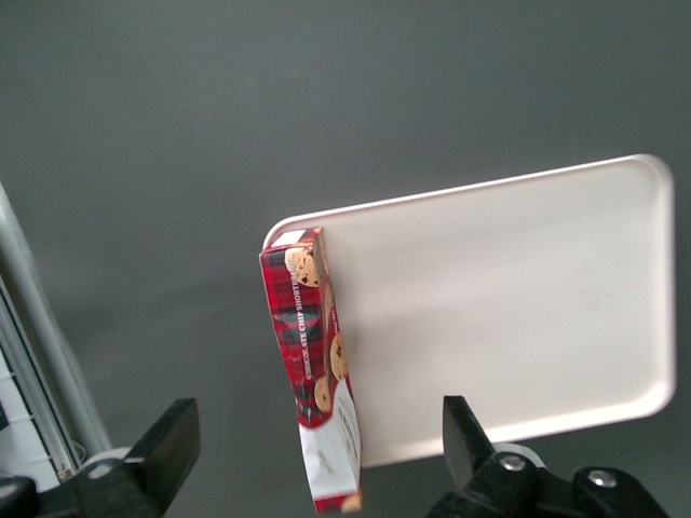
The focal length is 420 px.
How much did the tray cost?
Can't tell from the photo

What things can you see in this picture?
A cookie box, a tray, gripper fingers, a metal frame

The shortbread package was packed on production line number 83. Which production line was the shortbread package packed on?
Line 83

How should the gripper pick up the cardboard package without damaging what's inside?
Gently, by its narrow sides

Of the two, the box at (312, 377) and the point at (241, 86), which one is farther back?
the point at (241, 86)

